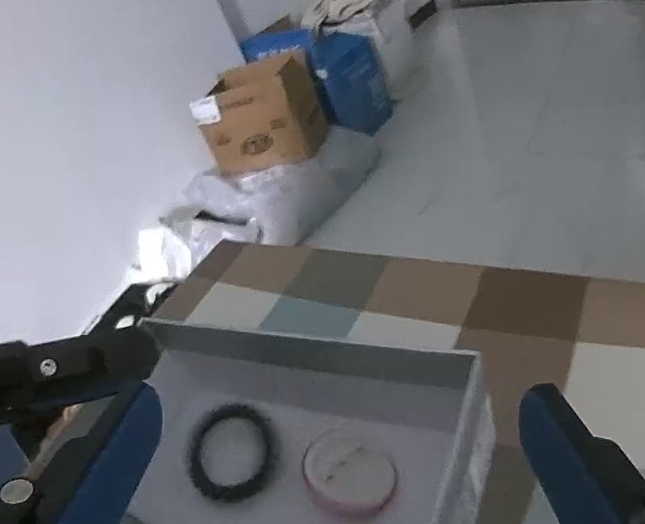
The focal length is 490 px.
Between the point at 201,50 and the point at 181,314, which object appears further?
the point at 201,50

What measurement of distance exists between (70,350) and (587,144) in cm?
119.4

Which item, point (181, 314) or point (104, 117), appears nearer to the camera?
point (181, 314)

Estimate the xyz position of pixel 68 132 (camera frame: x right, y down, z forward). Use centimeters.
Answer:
(-57.0, -28.4, 96.5)

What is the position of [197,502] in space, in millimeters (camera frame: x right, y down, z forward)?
(-66, 125, 227)

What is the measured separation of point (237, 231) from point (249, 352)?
0.942m

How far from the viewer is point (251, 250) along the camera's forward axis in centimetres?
38.7

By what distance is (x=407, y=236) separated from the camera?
102.3 centimetres

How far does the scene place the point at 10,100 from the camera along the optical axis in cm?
84.2

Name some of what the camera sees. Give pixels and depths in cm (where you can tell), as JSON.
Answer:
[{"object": "shallow grey box", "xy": [457, 502], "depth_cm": 14.5}, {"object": "black beaded bracelet", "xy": [230, 451]}]

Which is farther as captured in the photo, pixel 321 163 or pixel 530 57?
pixel 530 57

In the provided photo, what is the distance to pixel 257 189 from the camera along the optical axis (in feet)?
3.735

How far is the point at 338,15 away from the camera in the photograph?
4.269ft

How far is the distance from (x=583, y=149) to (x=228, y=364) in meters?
1.078

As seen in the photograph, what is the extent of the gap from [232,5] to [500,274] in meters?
1.324

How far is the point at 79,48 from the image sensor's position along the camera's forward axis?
93.8 centimetres

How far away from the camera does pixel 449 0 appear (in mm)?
2222

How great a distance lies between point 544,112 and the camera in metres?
1.213
